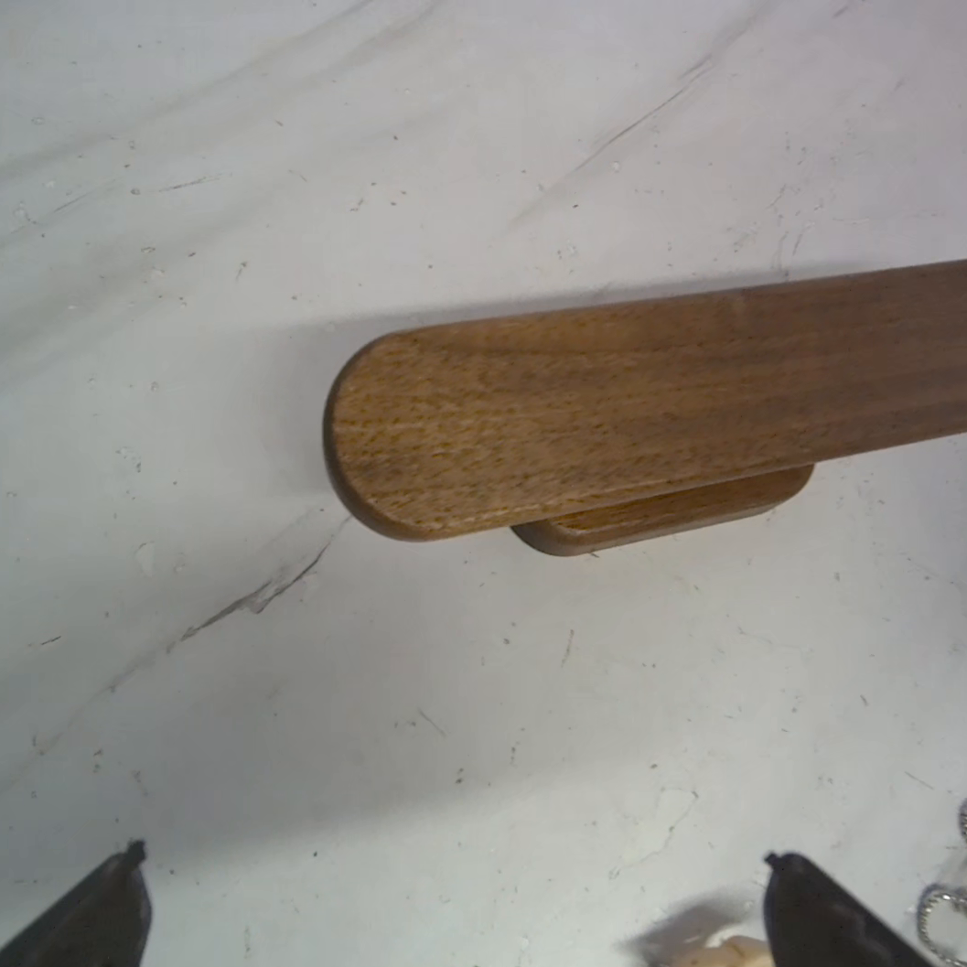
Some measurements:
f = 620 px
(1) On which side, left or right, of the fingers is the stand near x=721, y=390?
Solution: right
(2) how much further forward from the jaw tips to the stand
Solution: approximately 10.3 cm
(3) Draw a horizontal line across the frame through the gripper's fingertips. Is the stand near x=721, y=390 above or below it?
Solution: above
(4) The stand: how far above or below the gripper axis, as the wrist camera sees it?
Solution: 4.7 cm up
